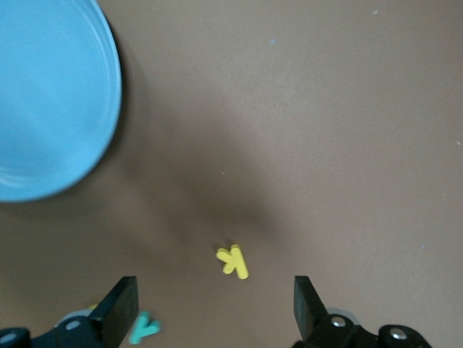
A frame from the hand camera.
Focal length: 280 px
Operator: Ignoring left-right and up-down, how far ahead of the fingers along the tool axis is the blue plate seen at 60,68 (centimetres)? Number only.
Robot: 7.7
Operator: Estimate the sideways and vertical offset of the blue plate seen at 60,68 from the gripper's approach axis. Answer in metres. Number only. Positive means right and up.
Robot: [-0.133, 0.145]
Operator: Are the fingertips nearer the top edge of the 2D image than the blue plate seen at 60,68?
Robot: no
